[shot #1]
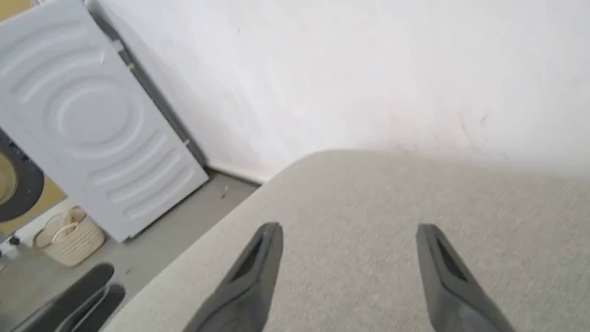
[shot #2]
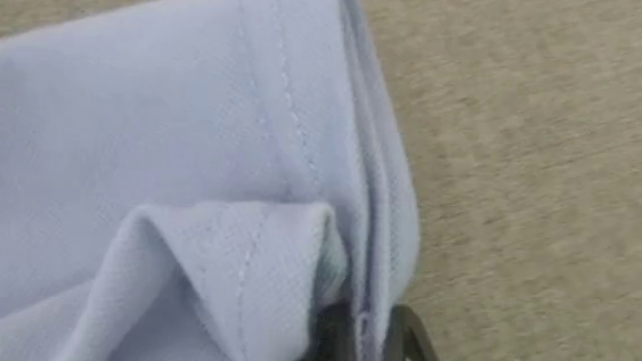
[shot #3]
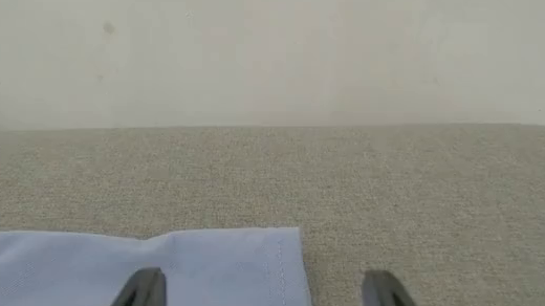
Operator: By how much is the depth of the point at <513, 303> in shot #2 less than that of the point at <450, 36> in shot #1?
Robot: 30.5 cm
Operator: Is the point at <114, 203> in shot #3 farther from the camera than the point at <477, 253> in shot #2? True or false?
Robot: true
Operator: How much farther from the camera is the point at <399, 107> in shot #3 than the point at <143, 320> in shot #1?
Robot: 12.1 cm
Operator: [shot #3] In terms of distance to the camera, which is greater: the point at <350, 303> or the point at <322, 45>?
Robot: the point at <322, 45>
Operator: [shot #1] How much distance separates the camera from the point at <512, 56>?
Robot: 39.5 cm
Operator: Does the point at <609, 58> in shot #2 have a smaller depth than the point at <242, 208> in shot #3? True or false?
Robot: true
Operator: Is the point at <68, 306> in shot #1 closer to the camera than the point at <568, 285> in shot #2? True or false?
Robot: false
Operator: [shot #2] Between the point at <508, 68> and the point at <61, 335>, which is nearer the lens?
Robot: the point at <61, 335>
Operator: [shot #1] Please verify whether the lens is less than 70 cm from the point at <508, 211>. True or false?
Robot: true
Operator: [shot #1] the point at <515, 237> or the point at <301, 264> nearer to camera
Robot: the point at <515, 237>
